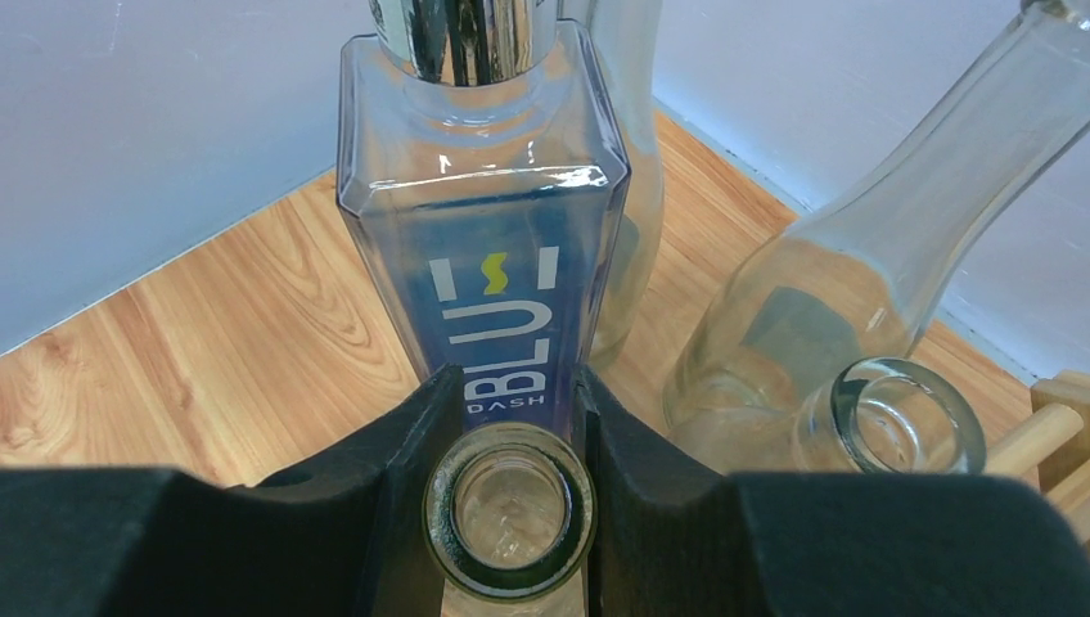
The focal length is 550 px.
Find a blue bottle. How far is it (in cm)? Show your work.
Pixel: (482, 161)
Endpoints: (340, 207), (620, 220)
Size in the image = √((620 − 340)² + (220 − 207)²) = 280 px
Real size ≈ 5.9 cm
Distance from the camera = focal length × real size ÷ size in the image = 550 × 5.9 ÷ 280 = 11.6 cm
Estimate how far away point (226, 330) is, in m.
0.393
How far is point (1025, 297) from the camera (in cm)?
37.7
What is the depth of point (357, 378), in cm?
37.8
